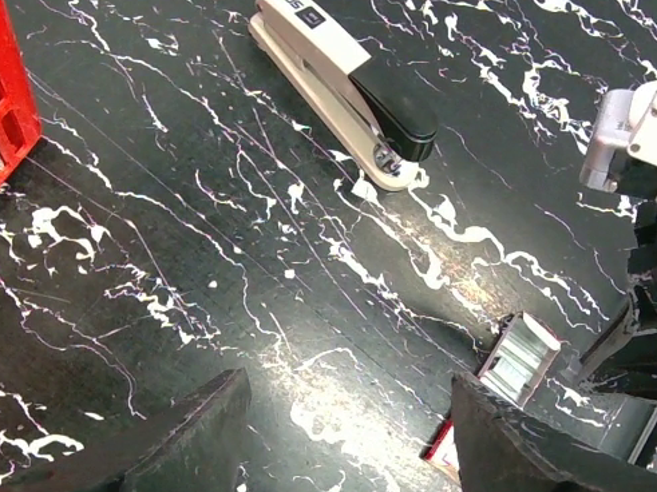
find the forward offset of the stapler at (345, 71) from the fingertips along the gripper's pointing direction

23.4 cm.

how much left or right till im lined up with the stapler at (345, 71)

Left by 0.5 cm.

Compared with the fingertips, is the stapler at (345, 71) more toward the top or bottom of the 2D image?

Top.

